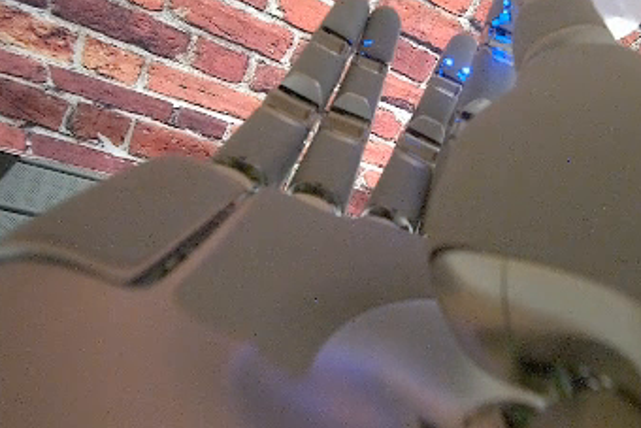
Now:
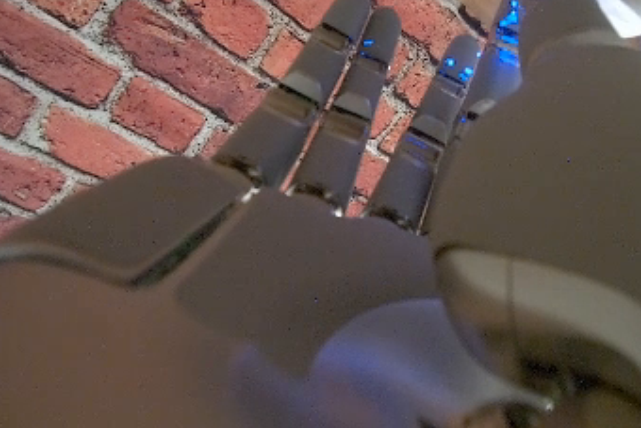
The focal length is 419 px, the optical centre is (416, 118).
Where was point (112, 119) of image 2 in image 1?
out of view
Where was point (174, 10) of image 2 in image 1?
out of view
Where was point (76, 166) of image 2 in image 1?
[299, 27]
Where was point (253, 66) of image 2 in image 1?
out of view
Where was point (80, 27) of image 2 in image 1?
out of view
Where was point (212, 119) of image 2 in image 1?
out of view
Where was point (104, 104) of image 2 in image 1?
out of view
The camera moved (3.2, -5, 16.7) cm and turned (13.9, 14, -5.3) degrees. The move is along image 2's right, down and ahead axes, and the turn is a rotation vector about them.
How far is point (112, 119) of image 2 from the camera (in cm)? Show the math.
In image 1: out of view, so can't triangulate
Depth ~ 46.3 cm
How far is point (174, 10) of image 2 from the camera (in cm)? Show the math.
In image 1: out of view, so can't triangulate
Depth ~ 44.4 cm
